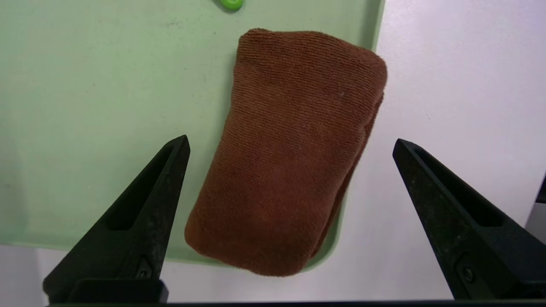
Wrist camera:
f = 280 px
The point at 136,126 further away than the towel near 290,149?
Yes
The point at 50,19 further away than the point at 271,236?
Yes
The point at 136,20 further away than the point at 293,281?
No
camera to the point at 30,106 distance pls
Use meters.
0.181 m
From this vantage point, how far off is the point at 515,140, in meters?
0.184 m
